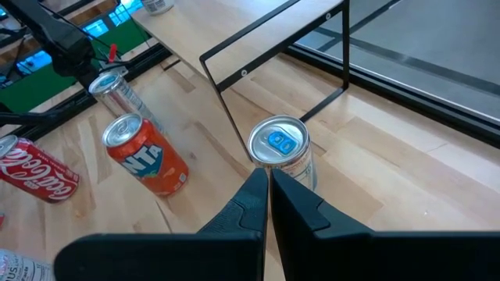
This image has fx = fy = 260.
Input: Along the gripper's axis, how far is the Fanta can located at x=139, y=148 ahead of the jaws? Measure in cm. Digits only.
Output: 18.5
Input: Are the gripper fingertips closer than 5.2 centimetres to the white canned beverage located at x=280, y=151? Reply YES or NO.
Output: NO.
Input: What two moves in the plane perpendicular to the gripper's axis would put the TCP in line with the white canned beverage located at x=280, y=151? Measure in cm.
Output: right 1.4, down 2.5
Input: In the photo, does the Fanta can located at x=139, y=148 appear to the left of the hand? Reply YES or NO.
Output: YES.
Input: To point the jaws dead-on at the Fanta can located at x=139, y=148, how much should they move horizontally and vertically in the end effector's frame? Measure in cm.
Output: left 14.2, down 6.3
